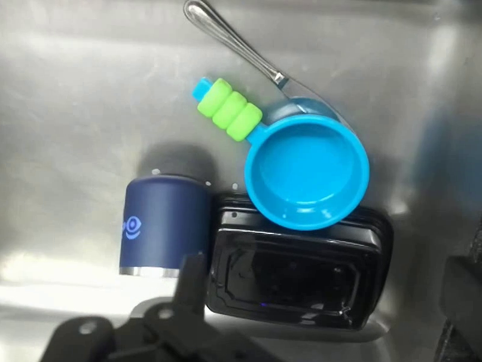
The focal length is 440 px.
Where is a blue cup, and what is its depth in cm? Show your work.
Position in the image: (165, 225)
Edge pixels: (163, 271), (173, 174)
Apparent size = √((173 − 163)² + (271 − 174)²) = 98 px
Real size ≈ 9.3 cm
Depth = focal length × real size / apparent size = 440 × 9.3 / 98 = 41.8 cm
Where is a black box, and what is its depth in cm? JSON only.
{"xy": [301, 276], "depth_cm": 46.3}
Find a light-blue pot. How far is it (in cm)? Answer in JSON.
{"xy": [306, 171], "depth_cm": 46.8}
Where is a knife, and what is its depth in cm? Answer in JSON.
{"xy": [232, 41], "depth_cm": 40.6}
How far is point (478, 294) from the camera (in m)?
0.14
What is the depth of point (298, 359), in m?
0.51
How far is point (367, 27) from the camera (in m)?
0.40
